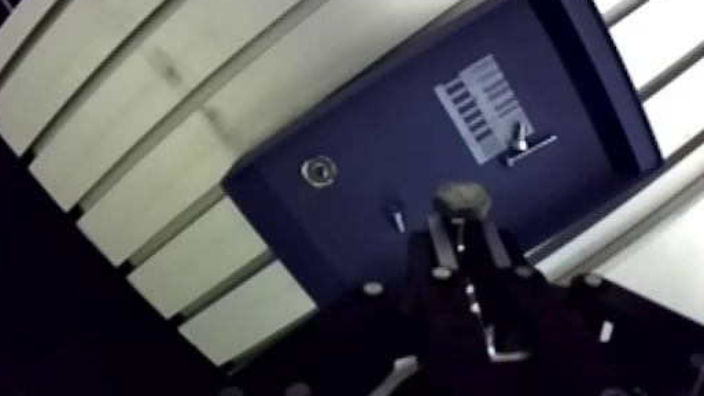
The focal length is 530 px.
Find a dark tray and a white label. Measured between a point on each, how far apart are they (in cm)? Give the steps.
Dark tray: pixel (378, 132), depth ≈ 27.9 cm
White label: pixel (480, 102), depth ≈ 27.2 cm
Offset in the image plane ≈ 5.7 cm
Depth offset = 27.9 − 27.2 = 0.7 cm
Total distance = √(offset in the image plane² + depth offset²) = √(5.7² + 0.7²) = 5.7 cm
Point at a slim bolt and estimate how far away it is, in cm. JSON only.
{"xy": [522, 140], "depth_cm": 27.4}
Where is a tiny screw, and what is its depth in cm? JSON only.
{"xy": [393, 211], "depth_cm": 29.3}
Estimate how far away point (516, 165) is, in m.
0.285
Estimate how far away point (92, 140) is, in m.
0.288
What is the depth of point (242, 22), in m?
0.264
